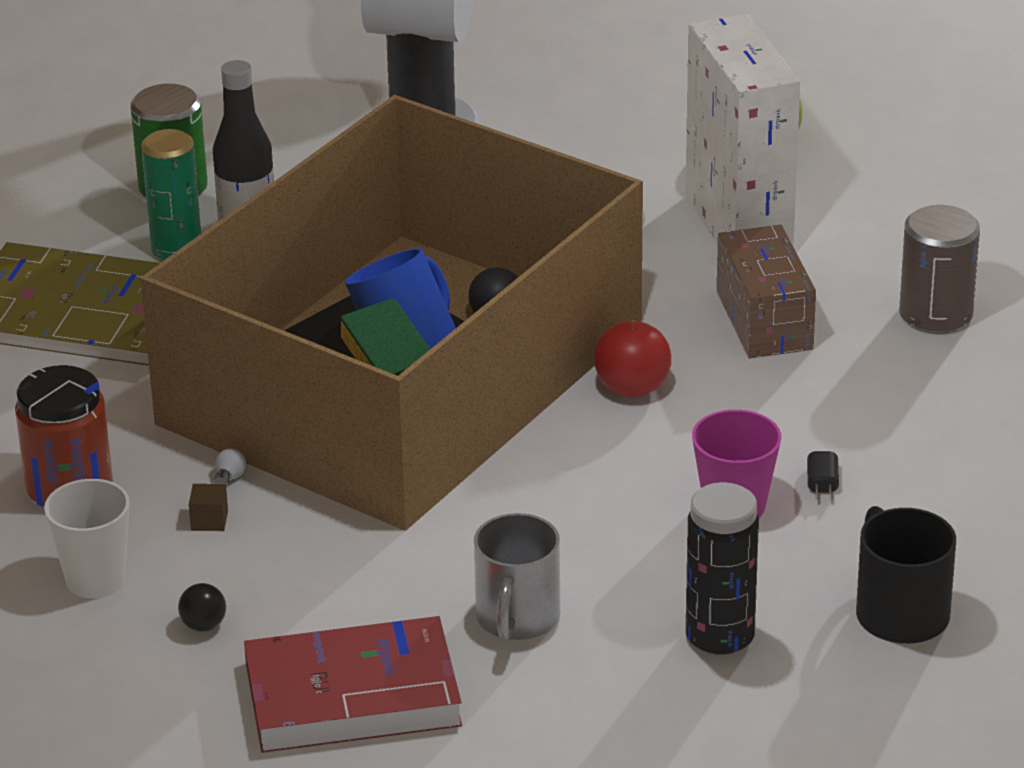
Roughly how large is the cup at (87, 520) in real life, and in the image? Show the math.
Actual span ≈ 10.6 cm
Endpoints: (87, 479), (87, 597)
Span in the image = 597 − 479 = 118 px
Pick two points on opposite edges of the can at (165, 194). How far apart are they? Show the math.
Actual span ≈ 5.3 cm
Endpoints: (146, 196), (197, 191)
Span in the image = √((197 − 146)² + (196 − 191)²) = 51 px
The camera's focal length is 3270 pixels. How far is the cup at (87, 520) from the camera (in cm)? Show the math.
Distance from the camera = focal length × actual span ÷ span in the image = 3270 × 10.6 ÷ 118 = 293.7 cm
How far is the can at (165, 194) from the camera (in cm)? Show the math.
Distance from the camera = focal length × actual span ÷ span in the image = 3270 × 5.3 ÷ 51 = 339.8 cm
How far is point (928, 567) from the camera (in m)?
2.820
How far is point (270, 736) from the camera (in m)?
2.757
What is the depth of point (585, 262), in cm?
313.0
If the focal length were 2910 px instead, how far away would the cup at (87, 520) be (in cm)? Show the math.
Distance from the camera = focal length × actual span ÷ span in the image = 2910 × 10.6 ÷ 118 = 261.4 cm
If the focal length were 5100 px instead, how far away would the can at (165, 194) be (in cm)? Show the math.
Distance from the camera = focal length × actual span ÷ span in the image = 5100 × 5.3 ÷ 51 = 530.0 cm
